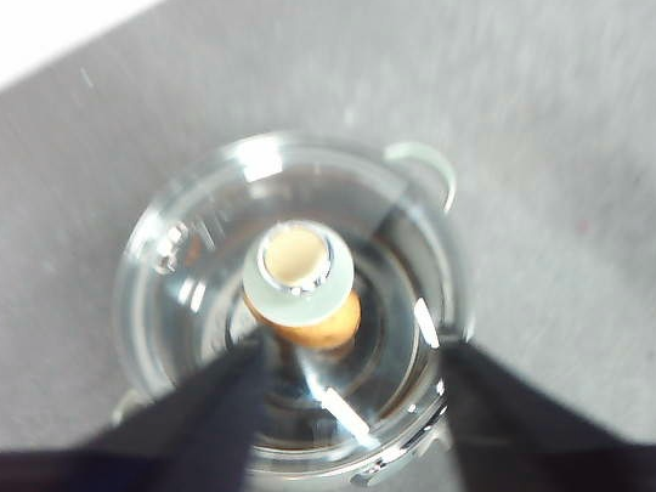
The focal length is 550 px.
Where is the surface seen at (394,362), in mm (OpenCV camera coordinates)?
(50, 88, 415)

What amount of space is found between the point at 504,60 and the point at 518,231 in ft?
0.714

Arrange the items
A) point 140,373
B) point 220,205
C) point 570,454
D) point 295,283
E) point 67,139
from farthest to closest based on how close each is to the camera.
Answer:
point 67,139, point 220,205, point 140,373, point 295,283, point 570,454

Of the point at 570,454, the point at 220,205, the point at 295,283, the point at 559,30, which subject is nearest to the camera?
the point at 570,454

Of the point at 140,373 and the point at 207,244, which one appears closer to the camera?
the point at 140,373

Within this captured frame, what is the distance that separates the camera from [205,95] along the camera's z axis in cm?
62.1

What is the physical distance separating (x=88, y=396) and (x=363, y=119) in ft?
1.260

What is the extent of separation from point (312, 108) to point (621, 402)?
0.423 m

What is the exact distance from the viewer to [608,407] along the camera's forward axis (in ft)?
1.610

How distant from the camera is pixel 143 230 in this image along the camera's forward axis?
0.396 metres

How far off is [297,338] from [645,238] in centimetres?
39.2

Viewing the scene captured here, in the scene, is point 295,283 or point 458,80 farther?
point 458,80

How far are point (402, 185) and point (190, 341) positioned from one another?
194 mm

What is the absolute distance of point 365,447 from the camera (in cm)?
36.6

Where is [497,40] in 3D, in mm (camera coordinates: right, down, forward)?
(202, -245, 645)

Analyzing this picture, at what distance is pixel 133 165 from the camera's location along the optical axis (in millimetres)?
594

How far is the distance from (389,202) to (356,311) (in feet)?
0.282

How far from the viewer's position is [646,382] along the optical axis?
1.635 feet

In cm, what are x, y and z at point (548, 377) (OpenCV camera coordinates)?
(20.1, 12.0, 50.2)

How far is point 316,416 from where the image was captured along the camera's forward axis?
0.413 metres

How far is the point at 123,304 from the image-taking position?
15.05 inches

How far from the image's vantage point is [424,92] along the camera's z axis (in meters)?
0.617
